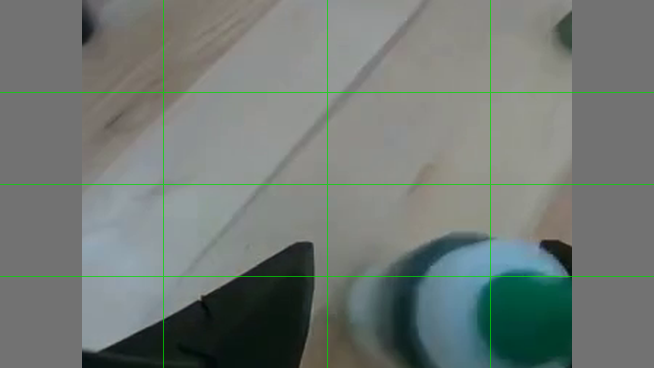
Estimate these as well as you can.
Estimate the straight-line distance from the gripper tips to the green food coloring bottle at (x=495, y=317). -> 33 millimetres.
